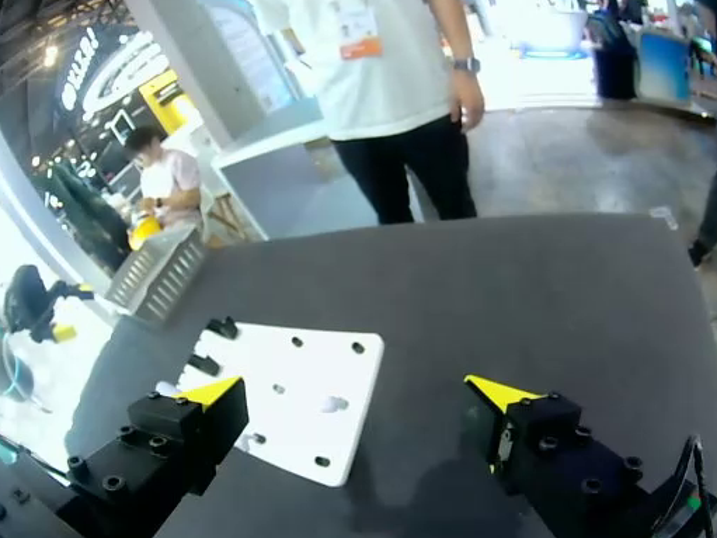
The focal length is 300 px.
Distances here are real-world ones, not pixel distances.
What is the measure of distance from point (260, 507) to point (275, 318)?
0.804ft

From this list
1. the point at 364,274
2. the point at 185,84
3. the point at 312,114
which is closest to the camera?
the point at 364,274

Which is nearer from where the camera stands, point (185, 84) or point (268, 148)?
point (268, 148)

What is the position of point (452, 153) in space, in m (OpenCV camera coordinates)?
(0.250, -0.311, 0.729)

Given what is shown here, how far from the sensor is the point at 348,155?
0.792 m

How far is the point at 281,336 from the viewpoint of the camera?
13.99 inches

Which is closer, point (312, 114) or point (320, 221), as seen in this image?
point (312, 114)

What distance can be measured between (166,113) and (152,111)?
0.357m

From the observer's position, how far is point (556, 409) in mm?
63

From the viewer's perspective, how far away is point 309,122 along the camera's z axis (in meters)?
1.062

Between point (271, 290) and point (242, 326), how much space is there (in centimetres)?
7.2

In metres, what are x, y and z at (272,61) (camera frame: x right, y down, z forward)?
(-1.029, -2.471, 2.793)

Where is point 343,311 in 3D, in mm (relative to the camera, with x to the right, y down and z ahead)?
(-19, 50, 353)

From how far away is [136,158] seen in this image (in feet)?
4.080

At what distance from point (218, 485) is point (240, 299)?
11.24 inches

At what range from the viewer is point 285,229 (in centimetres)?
194.7

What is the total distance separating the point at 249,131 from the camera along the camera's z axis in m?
1.557

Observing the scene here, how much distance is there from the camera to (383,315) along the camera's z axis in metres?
0.324

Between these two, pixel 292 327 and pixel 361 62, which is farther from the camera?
pixel 361 62

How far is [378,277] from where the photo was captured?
14.43 inches

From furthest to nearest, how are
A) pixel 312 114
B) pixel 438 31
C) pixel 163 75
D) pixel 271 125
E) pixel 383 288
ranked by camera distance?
pixel 163 75, pixel 271 125, pixel 312 114, pixel 438 31, pixel 383 288

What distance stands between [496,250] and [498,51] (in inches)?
128.78

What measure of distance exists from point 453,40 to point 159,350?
89.5 cm
